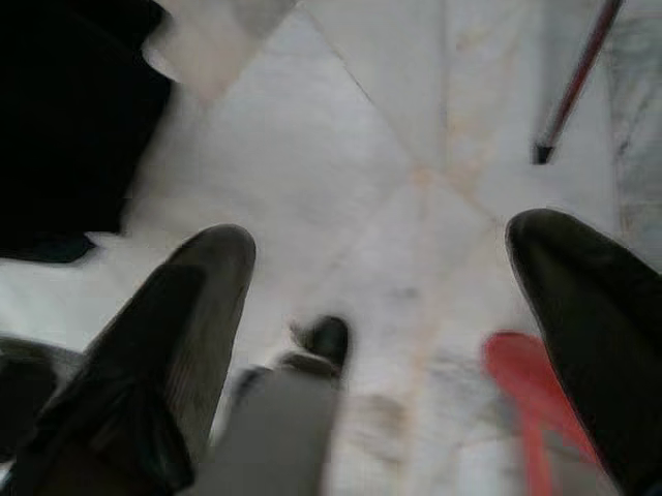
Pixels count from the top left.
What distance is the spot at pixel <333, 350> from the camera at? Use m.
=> It's 0.625 m away.
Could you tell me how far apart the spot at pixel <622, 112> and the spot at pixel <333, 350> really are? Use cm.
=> It comes to 57.3 cm.
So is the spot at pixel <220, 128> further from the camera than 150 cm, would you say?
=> No
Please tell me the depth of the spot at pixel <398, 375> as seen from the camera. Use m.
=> Estimated at 0.658 m.
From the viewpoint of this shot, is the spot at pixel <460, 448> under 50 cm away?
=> No
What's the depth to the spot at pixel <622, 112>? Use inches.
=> The depth is 25.4 in.
